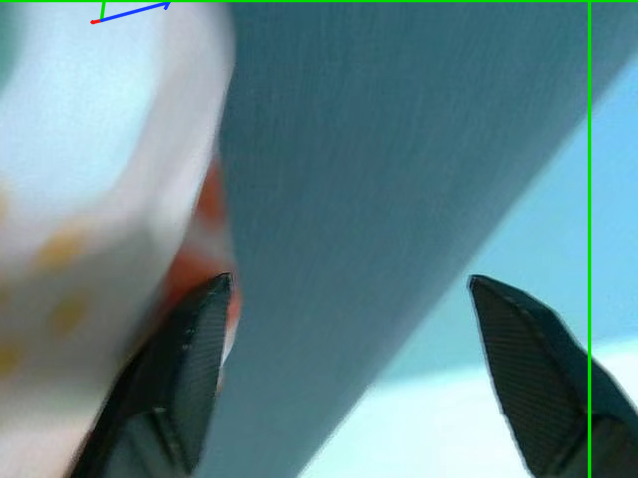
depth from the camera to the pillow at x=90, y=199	7.9 centimetres
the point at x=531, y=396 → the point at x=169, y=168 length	8.9 centimetres
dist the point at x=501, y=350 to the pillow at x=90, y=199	9.6 centimetres
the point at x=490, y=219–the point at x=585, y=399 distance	19.1 centimetres
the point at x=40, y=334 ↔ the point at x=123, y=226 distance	2.4 centimetres
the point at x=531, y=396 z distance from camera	8.3 centimetres
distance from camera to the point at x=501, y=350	9.5 centimetres
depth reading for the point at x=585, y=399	7.0 centimetres
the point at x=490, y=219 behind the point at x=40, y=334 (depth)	17.4 centimetres
